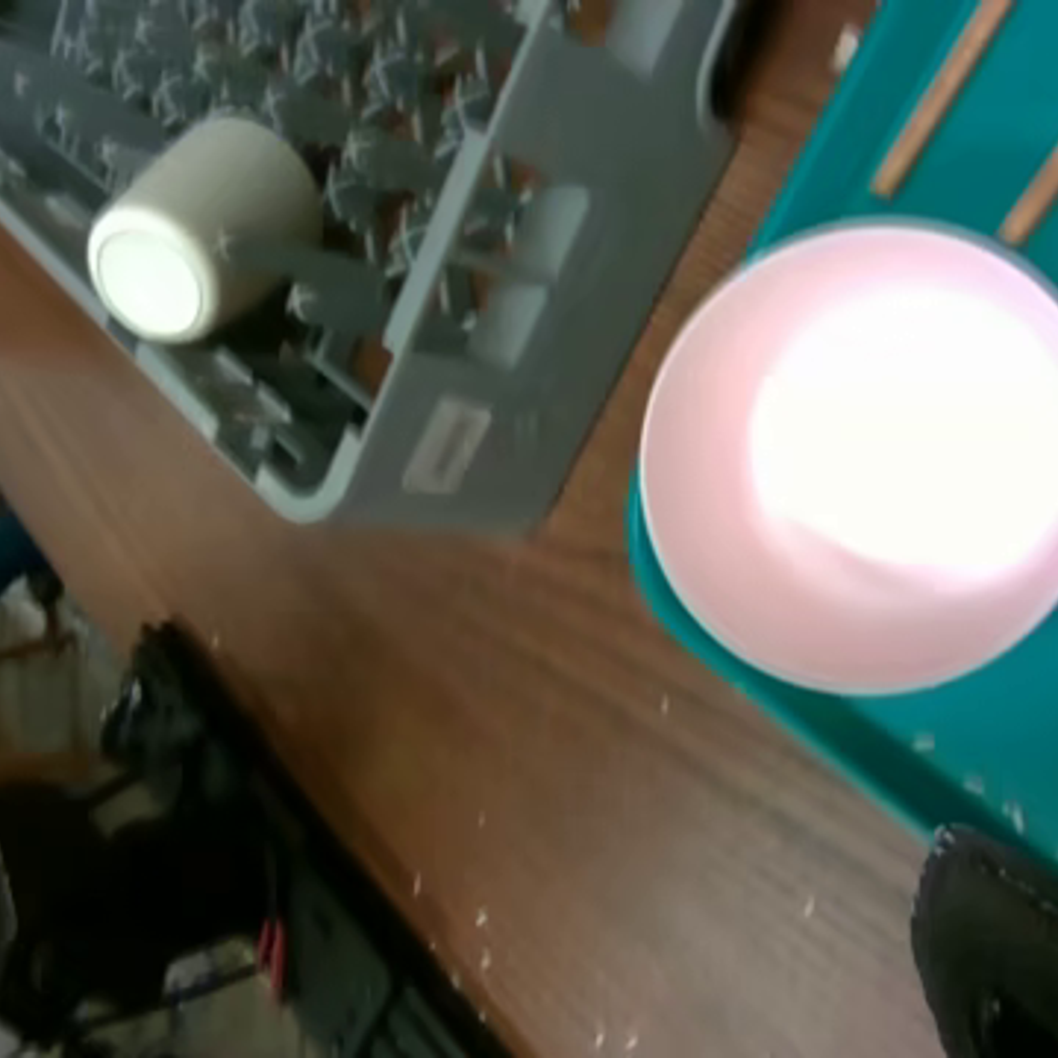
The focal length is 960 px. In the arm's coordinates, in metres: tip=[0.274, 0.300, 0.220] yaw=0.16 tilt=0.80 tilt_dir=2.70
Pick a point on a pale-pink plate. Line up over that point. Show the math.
Pale-pink plate: pixel (880, 427)
Going straight down, the gripper lands at: (935, 670)
Gap right in the picture ≈ -0.022 m
Gap up in the picture ≈ 0.062 m
Picture right, in the arm's axes = (cos(yaw), sin(yaw)) = (cos(0.16), sin(0.16)) = (0.987, 0.159)
Picture up, in the arm's axes = (-sin(yaw), cos(yaw)) = (-0.159, 0.987)
Move = gap right × picture right + gap up × picture up = -0.022 × (0.987, 0.159) + 0.062 × (-0.159, 0.987) = (-0.032, 0.058) m
Goal = tip + move = (0.274, 0.300) + (-0.032, 0.058) = (0.242, 0.358) m
Length of the move = √((-0.032)² + 0.058²) = 0.066 m
Already lined up (within 0.02 m)? 0.066 ≥ 0.02, so no
